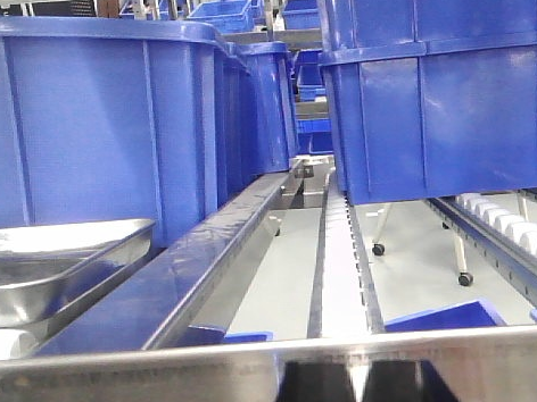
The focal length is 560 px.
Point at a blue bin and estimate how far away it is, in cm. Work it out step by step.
Pixel: (106, 132)
Opposite edges: (106, 219), (116, 19)
Apparent size = √((116 − 106)² + (219 − 19)²) = 200 px
Real size ≈ 15.1 cm
Distance from the camera = focal length × real size / apparent size = 560 × 15.1 / 200 = 42.3 cm
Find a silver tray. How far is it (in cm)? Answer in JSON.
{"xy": [98, 259], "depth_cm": 37.6}
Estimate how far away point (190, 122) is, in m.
0.443
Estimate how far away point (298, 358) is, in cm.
20.0
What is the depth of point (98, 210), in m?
0.451
